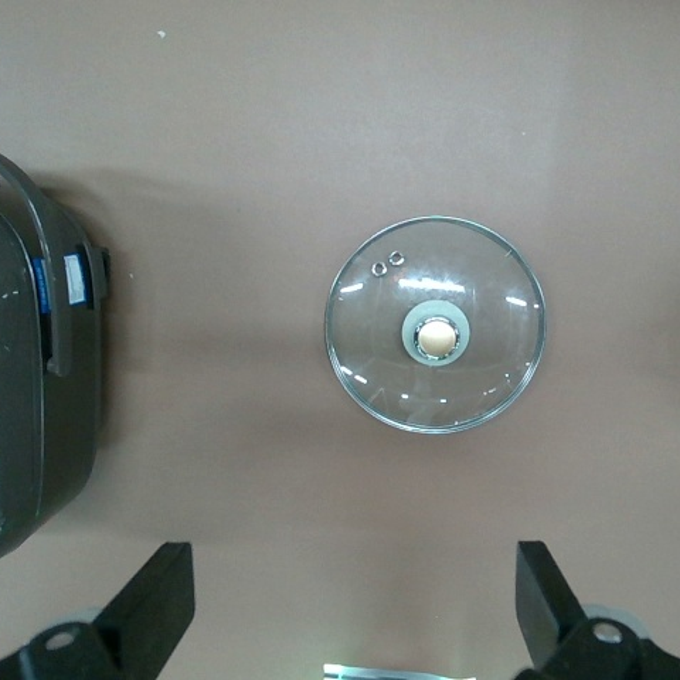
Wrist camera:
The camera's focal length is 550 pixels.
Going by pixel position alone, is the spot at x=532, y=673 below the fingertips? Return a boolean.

true

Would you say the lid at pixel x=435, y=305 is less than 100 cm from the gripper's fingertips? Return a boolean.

true

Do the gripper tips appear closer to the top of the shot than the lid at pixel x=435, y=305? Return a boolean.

false

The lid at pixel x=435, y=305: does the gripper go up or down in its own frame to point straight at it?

up

